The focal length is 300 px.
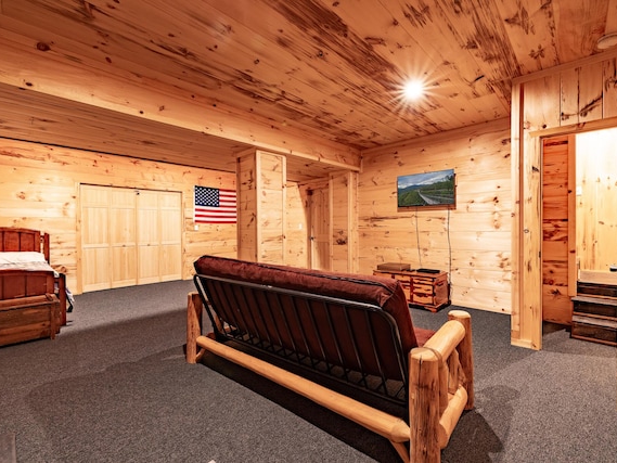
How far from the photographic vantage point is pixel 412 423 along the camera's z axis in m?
1.24

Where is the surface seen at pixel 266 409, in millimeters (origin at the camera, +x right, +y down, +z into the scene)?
(-266, 1143, 1911)

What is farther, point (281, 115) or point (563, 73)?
point (281, 115)

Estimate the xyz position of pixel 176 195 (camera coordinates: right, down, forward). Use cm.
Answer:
(-295, -80, 676)

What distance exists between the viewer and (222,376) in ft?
7.66

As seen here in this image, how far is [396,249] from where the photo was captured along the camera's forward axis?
5.03 metres

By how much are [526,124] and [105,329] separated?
5008mm

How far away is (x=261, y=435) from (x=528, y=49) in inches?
136

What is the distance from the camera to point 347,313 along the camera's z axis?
146cm

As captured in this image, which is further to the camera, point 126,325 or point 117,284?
point 117,284

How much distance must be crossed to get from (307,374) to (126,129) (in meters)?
3.05

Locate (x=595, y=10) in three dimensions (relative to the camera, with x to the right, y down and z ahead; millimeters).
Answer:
(1961, -1506, 1935)

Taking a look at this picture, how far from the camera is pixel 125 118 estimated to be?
2897 mm

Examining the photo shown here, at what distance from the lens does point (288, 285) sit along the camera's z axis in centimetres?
165

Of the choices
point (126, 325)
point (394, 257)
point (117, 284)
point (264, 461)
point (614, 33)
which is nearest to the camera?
point (264, 461)

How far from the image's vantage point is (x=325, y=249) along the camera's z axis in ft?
20.7

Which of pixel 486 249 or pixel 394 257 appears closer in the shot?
pixel 486 249

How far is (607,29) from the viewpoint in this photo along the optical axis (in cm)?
211

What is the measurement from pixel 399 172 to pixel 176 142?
3.44m

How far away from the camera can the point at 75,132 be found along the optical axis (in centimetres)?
338

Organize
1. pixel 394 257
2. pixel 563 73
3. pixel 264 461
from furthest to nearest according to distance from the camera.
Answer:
pixel 394 257
pixel 563 73
pixel 264 461

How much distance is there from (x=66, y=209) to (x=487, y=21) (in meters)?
6.54

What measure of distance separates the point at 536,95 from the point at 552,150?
3.74 feet
